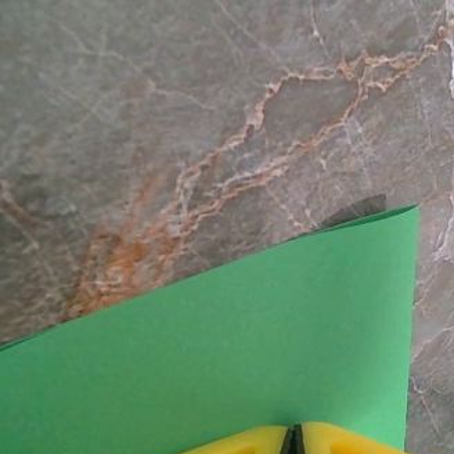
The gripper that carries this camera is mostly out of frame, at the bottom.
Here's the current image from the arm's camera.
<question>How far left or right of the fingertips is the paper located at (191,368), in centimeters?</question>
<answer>left by 1.3</answer>
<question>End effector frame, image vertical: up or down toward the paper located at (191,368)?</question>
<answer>up</answer>
